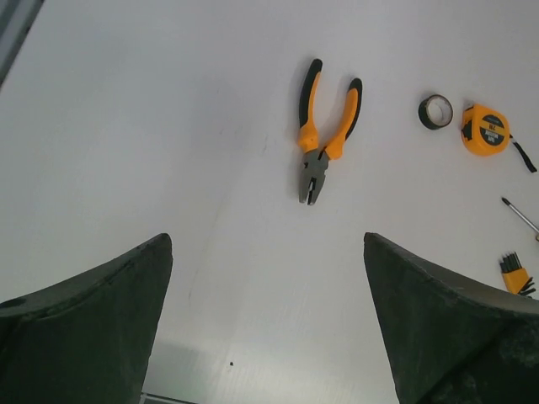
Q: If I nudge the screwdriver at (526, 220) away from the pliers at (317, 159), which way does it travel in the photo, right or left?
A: Right
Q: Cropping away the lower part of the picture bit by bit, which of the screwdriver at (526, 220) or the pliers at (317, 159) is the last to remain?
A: The pliers
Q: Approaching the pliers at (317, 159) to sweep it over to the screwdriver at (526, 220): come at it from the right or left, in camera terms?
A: Left
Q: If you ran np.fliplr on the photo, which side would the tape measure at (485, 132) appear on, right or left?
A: Left
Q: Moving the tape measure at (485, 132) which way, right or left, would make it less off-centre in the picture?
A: Left
